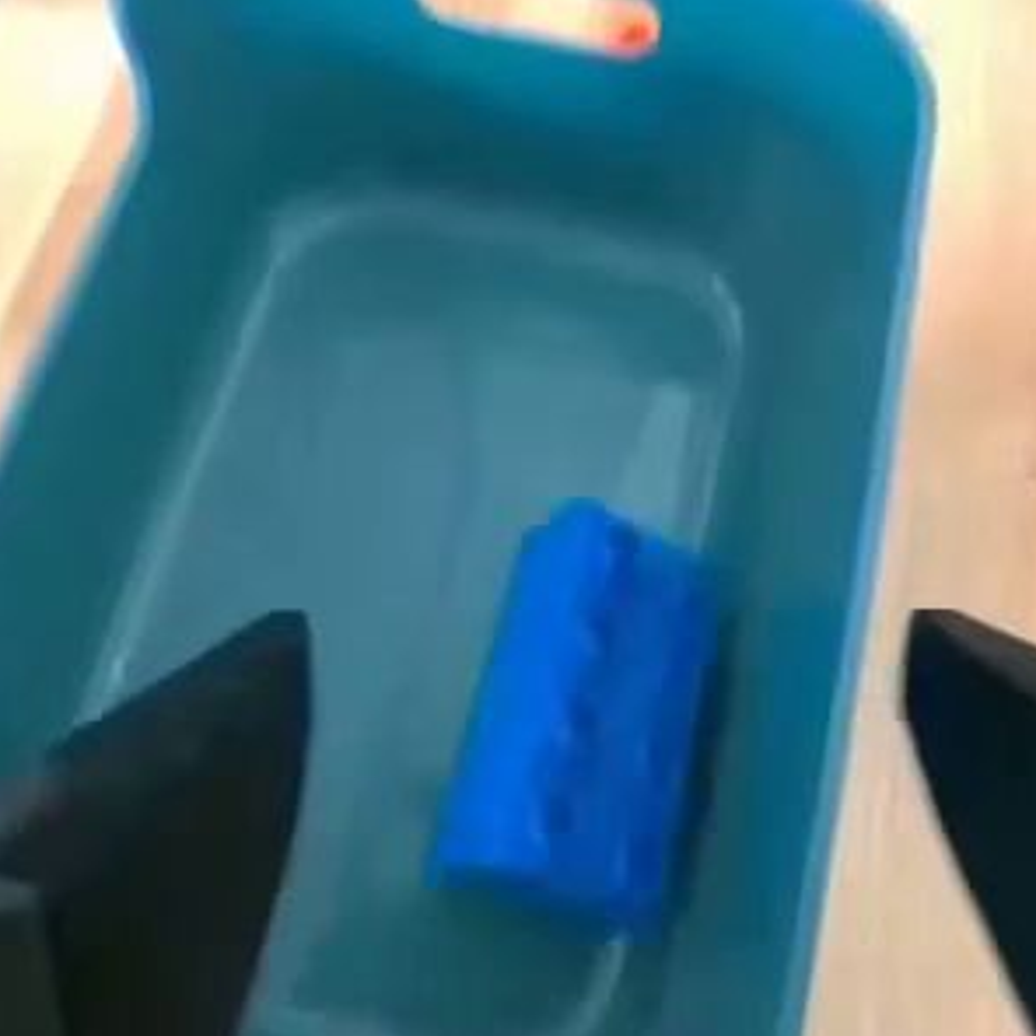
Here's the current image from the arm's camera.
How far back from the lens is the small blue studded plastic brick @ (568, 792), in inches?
7.5
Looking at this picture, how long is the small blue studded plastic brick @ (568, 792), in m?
0.066
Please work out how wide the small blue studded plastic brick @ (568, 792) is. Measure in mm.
39
